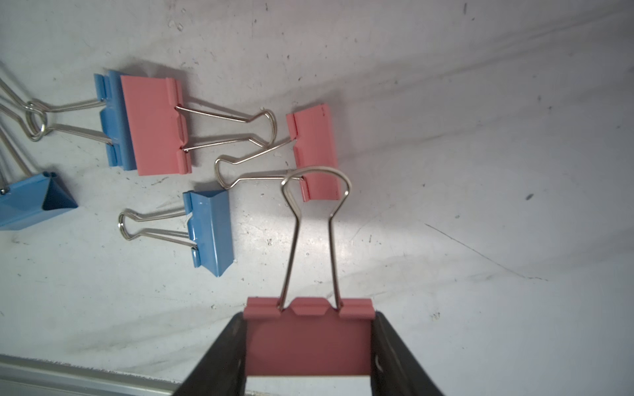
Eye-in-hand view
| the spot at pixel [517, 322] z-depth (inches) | 6.4 |
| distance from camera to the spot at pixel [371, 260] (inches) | 6.1 |
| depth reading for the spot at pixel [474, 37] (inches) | 4.8 |
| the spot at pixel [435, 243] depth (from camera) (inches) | 5.9 |
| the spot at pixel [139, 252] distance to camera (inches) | 6.2 |
